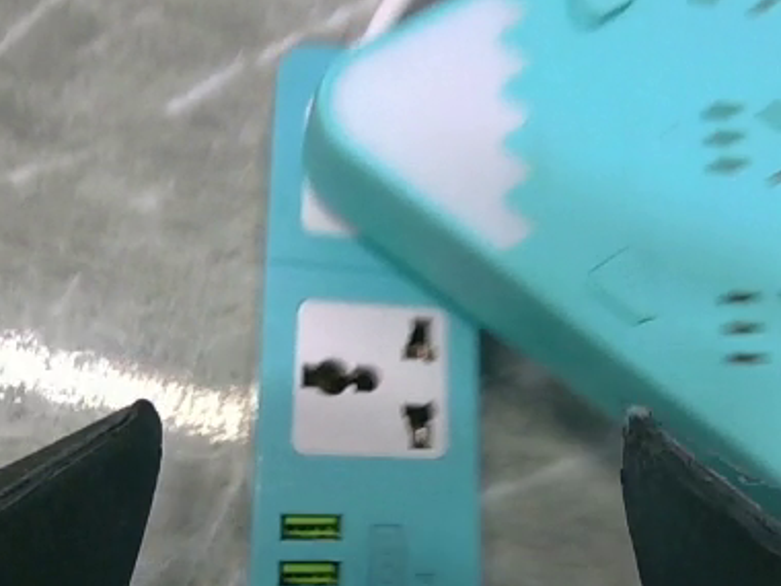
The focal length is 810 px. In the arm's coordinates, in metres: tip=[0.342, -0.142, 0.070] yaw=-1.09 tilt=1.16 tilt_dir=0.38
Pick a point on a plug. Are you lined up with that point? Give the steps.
Plug: pixel (370, 360)
Spot straight below the gripper: (367, 446)
Offset right in the image ≈ -0.001 m
Offset up in the image ≈ 0.018 m
Image right, in the arm's axes = (cos(yaw), sin(yaw)) = (cos(-1.09), sin(-1.09)) = (0.462, -0.887)
Image up, in the arm's axes = (-sin(yaw), cos(yaw)) = (0.887, 0.462)
Move = offset right × image right + offset up × image up = -0.001 × (0.462, -0.887) + 0.018 × (0.887, 0.462) = (0.016, 0.009) m
New position = tip + move = (0.342, -0.142) + (0.016, 0.009) = (0.358, -0.133) m
Length of the move = √(0.016² + 0.009²) = 0.018 m
Lined up (within 0.02 m)? 0.018 < 0.02, so yes
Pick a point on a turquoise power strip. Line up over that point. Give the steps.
Turquoise power strip: pixel (366, 535)
Spot straight below the gripper: (367, 446)
Offset right in the image ≈ 0.001 m
Offset up in the image ≈ -0.018 m
Image right, in the arm's axes = (cos(yaw), sin(yaw)) = (cos(-1.09), sin(-1.09)) = (0.462, -0.887)
Image up, in the arm's axes = (-sin(yaw), cos(yaw)) = (0.887, 0.462)
Move = offset right × image right + offset up × image up = 0.001 × (0.462, -0.887) + (-0.018) × (0.887, 0.462) = (-0.016, -0.009) m
New position = tip + move = (0.342, -0.142) + (-0.016, -0.009) = (0.326, -0.151) m
Length of the move = √((-0.016)² + (-0.009)²) = 0.018 m
Already lined up (within 0.02 m)? 0.018 < 0.02, so yes
